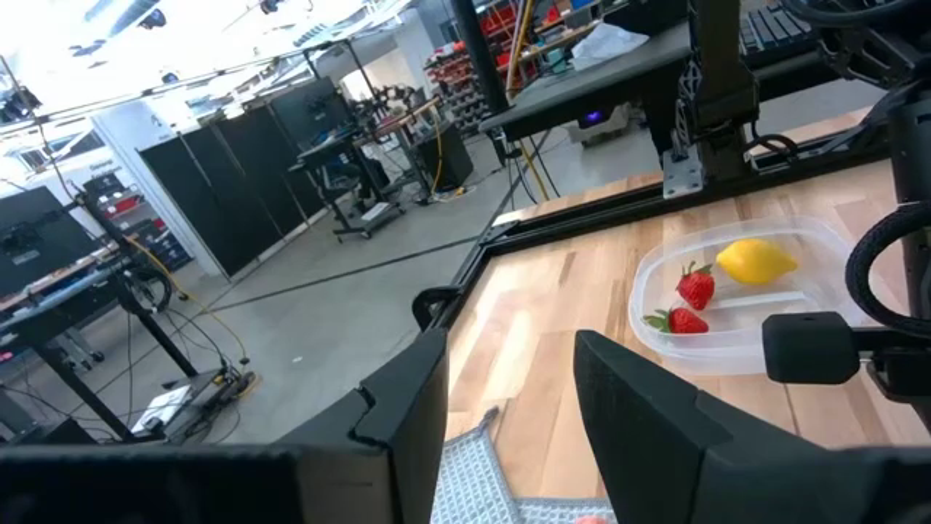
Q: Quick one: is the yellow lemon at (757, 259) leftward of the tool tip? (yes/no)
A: No
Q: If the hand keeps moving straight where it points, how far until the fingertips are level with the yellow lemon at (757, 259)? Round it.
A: ~32 centimeters
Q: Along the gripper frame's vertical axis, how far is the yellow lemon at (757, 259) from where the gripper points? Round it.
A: Down: 9 centimeters
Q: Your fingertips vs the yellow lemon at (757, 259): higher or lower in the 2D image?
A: Lower
